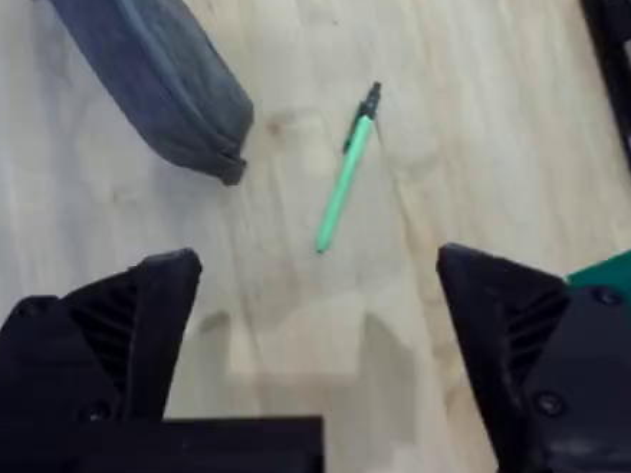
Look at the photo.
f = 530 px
How far is pixel [521, 117] to pixel [410, 394]? Give it in mm. Write numbers in words.
Answer: two hundred fifty-one millimetres
What's the distance from my viewpoint to pixel [410, 394]? Give it in mm. Write numbers in words.
Answer: four hundred millimetres
What's the range from the camera to pixel [351, 352]? Give it in mm. Write numbers in words.
Answer: three hundred ninety-seven millimetres
Distance, pixel [578, 249] to pixel [351, 352]? Give it in mm. Write numbers in words.
Answer: two hundred thirteen millimetres
Give me the range from the camera to pixel [326, 226]. Give it in mm. Write numbers in words.
Answer: four hundred one millimetres
Are the camera and pixel [315, 282] separated by more than 920 millimetres? Write 1 for yes and 0 for no.
Answer: 0
